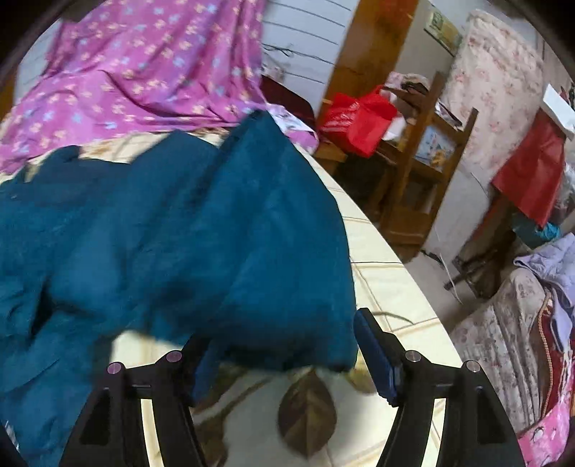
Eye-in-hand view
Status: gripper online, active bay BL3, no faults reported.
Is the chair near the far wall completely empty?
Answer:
No, things are on it.
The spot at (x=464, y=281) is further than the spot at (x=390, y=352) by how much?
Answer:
105.8 cm
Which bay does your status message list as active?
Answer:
Bay BL3
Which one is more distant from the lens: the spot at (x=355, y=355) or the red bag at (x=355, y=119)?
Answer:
The red bag at (x=355, y=119)
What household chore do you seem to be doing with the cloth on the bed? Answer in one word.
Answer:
Folding
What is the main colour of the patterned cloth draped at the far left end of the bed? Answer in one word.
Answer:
Purple
